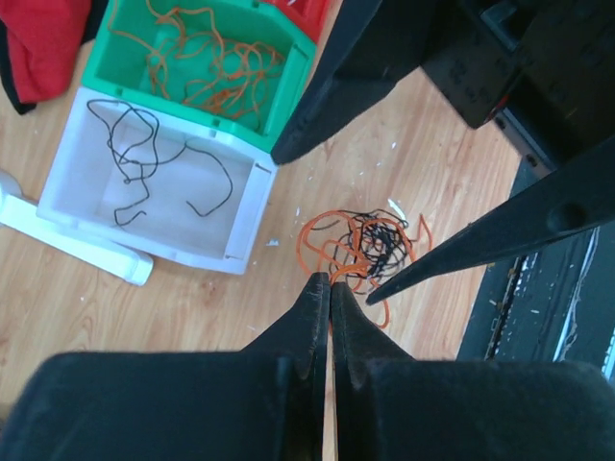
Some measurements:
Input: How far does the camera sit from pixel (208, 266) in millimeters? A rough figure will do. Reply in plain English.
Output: Depth: 380 millimeters.
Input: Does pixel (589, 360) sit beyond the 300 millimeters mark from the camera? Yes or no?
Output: yes
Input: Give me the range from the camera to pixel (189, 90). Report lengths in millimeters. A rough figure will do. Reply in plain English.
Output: Depth: 446 millimeters.
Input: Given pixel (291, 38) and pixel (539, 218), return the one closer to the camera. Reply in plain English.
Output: Pixel (539, 218).
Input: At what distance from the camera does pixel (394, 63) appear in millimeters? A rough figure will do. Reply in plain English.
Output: I'd estimate 164 millimeters.
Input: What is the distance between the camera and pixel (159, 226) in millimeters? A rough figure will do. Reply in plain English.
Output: About 442 millimeters from the camera.
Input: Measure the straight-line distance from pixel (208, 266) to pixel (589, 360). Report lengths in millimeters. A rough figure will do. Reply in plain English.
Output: roughly 413 millimeters
